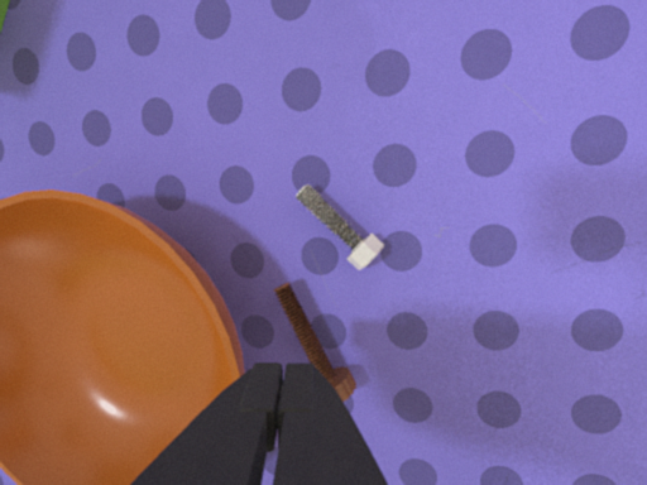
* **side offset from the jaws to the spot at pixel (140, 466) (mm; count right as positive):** -76
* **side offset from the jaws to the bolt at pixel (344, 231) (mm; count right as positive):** 20
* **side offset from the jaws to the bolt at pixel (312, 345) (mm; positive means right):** 7
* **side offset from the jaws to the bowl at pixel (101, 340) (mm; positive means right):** -102
